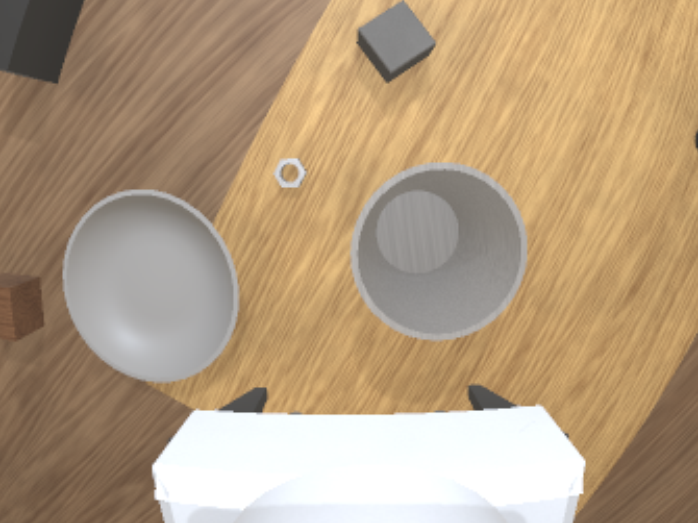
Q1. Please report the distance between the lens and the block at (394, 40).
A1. roughly 23.1 cm

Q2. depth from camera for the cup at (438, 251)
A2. roughly 27.8 cm

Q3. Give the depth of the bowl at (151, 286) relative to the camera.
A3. roughly 28.3 cm

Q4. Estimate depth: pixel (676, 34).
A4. roughly 25.3 cm

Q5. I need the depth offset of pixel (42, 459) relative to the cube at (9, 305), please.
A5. roughly 6.0 cm

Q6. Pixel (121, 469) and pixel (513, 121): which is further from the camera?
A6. pixel (121, 469)

